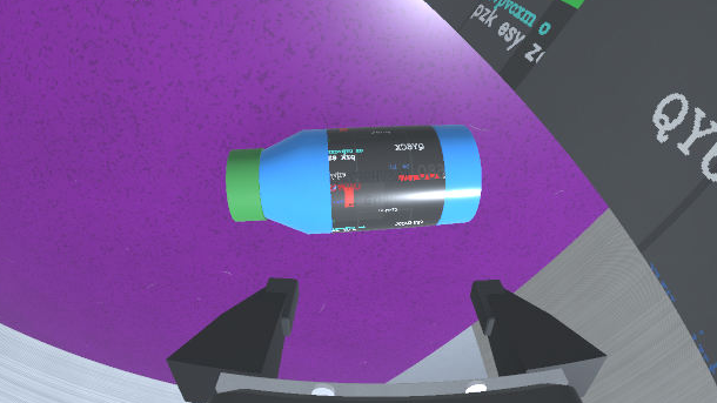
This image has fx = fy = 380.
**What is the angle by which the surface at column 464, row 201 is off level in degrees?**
9

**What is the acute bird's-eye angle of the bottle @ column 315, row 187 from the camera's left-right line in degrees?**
1

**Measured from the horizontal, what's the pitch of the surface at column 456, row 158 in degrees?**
57

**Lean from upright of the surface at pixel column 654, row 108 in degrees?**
0

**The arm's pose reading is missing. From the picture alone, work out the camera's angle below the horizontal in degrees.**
46

